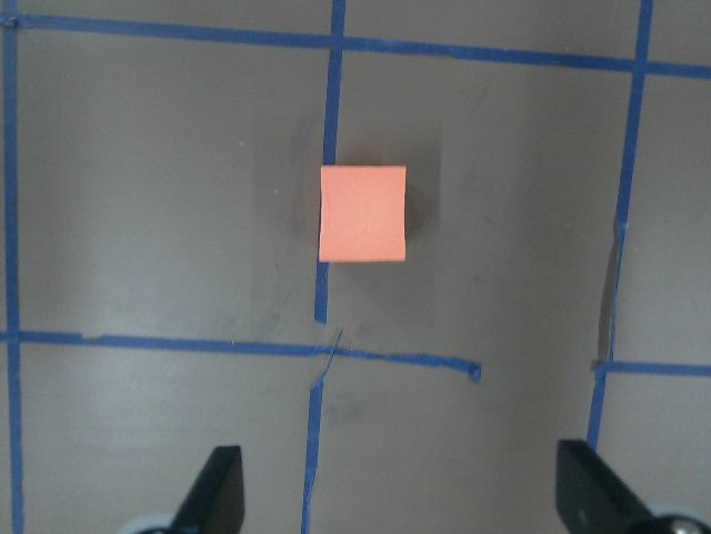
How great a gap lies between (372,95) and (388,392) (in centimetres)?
23.9

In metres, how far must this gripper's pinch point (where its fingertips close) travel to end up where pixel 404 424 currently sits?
0.284

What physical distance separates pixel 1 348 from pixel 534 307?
17.04 inches

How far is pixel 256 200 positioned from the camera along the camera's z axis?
0.404 meters

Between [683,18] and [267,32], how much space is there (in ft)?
1.054

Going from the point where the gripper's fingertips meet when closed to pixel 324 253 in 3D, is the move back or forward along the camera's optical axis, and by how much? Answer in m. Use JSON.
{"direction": "forward", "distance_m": 0.193}

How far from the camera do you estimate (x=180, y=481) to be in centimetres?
43.3

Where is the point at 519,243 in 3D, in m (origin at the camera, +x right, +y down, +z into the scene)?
(0.131, -0.021, 0.416)

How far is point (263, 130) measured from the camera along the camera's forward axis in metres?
0.398

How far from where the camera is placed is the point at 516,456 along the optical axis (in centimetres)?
44.1

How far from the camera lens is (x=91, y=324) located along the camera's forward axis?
0.412m

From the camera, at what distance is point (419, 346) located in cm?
42.5

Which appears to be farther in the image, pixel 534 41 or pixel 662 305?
pixel 662 305

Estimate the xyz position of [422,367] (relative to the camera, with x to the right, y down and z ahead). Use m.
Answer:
(0.054, 0.082, 0.427)

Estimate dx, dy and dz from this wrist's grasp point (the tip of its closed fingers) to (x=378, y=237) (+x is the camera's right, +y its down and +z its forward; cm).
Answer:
(0.2, -7.9, 19.3)

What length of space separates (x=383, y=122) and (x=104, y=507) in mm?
393

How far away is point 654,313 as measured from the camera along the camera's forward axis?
42.7cm

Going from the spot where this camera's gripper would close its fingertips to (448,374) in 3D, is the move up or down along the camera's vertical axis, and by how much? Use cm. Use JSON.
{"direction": "down", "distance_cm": 3.0}

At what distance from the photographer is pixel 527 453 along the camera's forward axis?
0.441 m

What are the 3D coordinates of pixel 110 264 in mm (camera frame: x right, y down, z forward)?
(-194, -4, 407)

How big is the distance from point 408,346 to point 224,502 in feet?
1.008

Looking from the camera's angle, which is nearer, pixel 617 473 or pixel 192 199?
pixel 192 199

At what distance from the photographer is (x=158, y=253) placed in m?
0.407

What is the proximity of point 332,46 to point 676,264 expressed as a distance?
1.073 feet
